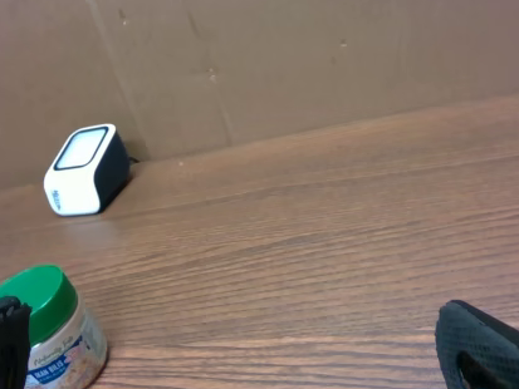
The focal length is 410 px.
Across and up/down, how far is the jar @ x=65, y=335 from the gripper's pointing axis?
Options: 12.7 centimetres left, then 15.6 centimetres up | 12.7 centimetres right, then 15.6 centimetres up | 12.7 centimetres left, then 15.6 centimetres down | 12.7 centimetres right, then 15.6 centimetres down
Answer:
12.7 centimetres left, then 15.6 centimetres down
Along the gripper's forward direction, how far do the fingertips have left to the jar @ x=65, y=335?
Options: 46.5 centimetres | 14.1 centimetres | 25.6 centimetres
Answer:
14.1 centimetres
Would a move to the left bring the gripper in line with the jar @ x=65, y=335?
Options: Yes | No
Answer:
Yes
